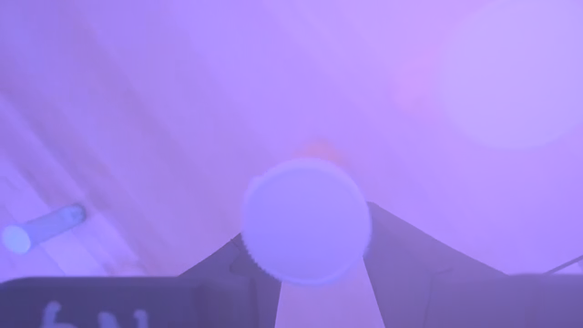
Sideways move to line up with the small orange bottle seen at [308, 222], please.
Left by 0.008 m.
